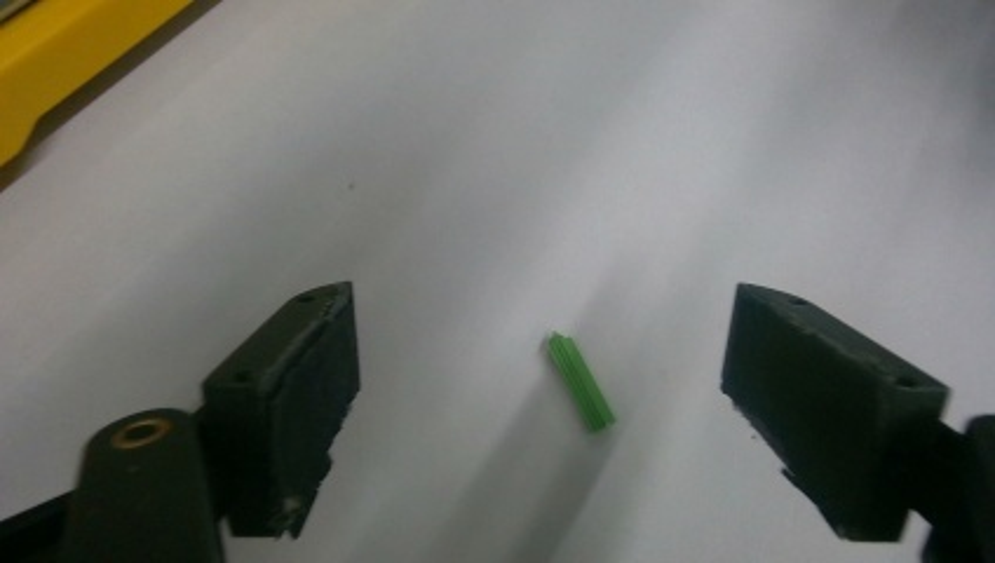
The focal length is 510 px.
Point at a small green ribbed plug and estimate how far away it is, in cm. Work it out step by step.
Pixel: (580, 383)
Edge pixels: (553, 334), (603, 427)
Span in the image = √((603 - 553)² + (427 - 334)²) = 106 px
Physical span ≈ 2.6 cm
Distance from the camera = focal length × physical span / span in the image = 510 × 2.6 / 106 = 12.5 cm
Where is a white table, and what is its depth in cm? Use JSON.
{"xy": [493, 153], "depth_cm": 15.5}
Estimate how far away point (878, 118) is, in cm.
17.6
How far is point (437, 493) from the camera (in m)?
0.12
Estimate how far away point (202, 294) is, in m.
0.13
